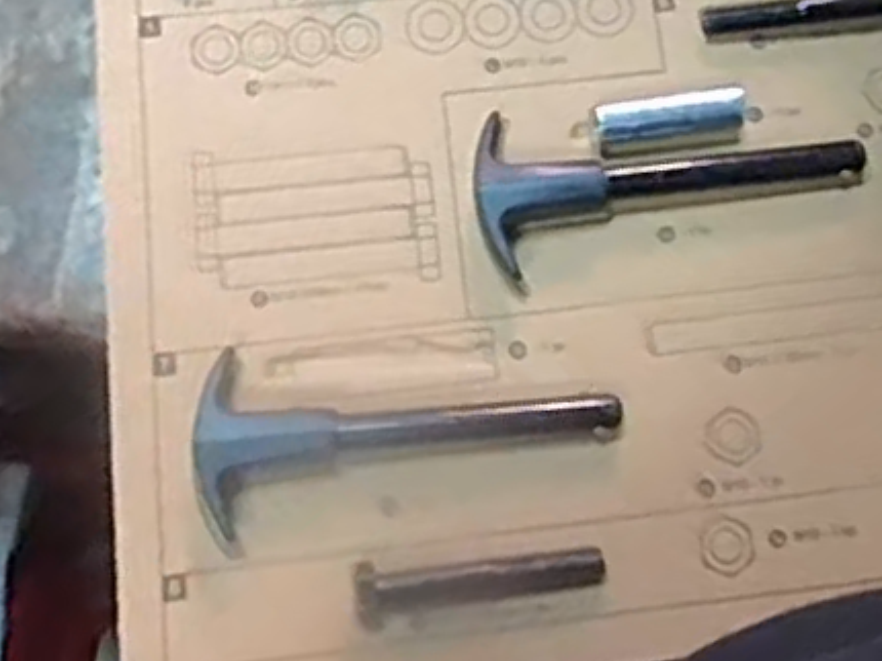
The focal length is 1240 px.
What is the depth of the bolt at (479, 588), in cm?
37.9
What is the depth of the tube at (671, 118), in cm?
41.4
